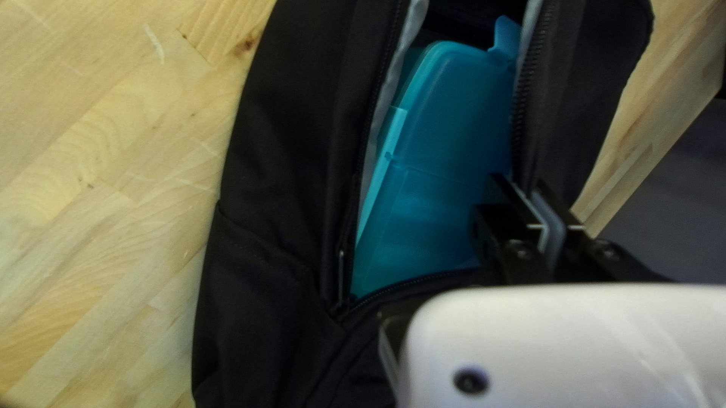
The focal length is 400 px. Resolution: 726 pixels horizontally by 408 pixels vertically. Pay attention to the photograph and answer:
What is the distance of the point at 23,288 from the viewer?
23.9cm

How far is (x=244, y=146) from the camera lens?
0.869ft

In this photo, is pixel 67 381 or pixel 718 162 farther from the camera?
pixel 718 162

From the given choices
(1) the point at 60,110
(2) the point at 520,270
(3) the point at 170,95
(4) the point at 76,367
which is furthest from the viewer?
(4) the point at 76,367

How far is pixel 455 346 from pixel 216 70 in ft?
0.767

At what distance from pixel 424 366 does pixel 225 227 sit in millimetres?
232

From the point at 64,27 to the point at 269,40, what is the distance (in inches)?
4.20

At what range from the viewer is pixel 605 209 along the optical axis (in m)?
0.651

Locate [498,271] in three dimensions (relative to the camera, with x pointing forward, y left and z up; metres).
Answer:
(0.112, -0.040, -0.021)

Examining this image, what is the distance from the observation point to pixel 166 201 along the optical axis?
0.869ft

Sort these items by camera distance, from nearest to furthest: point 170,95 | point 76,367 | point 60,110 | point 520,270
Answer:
point 520,270 < point 60,110 < point 170,95 < point 76,367

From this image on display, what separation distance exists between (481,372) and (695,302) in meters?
0.047

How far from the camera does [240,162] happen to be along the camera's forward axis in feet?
0.877

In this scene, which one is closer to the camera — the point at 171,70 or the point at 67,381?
the point at 171,70

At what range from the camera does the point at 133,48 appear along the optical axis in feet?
0.731

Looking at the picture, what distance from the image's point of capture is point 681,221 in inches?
30.50

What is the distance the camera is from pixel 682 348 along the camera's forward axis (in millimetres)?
69

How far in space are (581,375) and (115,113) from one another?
25.3 cm

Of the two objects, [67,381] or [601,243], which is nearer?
[601,243]

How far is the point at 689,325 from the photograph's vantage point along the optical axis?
73 millimetres

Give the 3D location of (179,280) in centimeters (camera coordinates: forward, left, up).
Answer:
(29.1, 13.0, -6.0)

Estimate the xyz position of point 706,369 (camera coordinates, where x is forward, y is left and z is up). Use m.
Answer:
(0.066, -0.058, -0.028)

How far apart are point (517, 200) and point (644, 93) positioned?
58.7 cm
